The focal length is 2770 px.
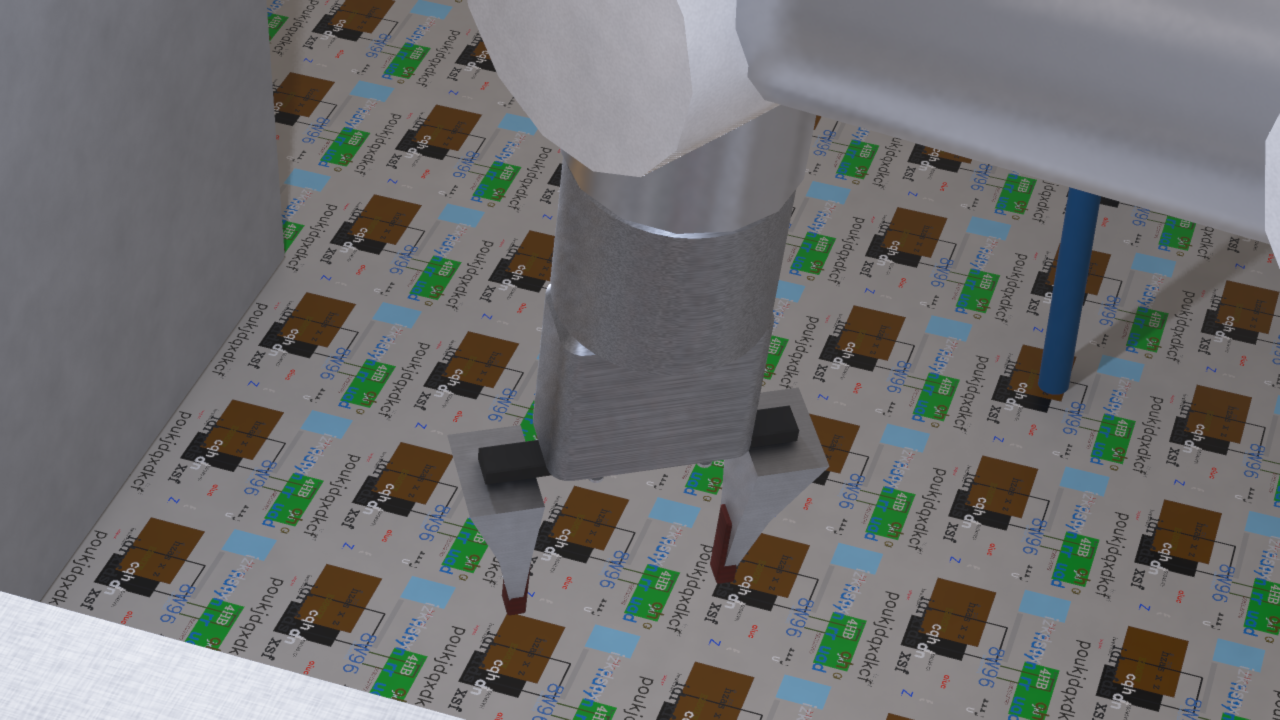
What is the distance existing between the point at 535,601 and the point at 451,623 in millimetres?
73

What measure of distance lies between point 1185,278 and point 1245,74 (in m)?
2.133

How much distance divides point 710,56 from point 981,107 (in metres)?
0.076

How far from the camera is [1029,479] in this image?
7.955ft

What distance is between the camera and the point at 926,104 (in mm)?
620

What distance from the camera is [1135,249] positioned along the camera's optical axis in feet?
8.786

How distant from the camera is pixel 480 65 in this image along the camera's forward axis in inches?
113.58

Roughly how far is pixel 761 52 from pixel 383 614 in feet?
5.468

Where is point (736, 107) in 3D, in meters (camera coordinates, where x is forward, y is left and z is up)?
(0.673, -0.023, 0.061)

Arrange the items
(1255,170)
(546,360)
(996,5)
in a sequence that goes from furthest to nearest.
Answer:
1. (546,360)
2. (996,5)
3. (1255,170)

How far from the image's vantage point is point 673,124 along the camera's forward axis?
66.4cm

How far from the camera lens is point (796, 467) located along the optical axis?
2.788 ft

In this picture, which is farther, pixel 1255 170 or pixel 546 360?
pixel 546 360

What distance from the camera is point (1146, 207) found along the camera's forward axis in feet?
1.966

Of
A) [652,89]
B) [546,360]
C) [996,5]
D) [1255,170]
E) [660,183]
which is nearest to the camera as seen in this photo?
[1255,170]

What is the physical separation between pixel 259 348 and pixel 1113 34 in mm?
2008

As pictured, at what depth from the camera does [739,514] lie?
872 mm

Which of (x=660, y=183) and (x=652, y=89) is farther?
(x=660, y=183)

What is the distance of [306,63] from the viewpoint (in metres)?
2.879

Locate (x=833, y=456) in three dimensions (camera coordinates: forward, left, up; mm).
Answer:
(2441, -170, -85)

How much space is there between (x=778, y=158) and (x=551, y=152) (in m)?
2.059

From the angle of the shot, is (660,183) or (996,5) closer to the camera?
(996,5)

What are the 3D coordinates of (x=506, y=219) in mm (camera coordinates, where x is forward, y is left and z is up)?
(2687, 129, 136)
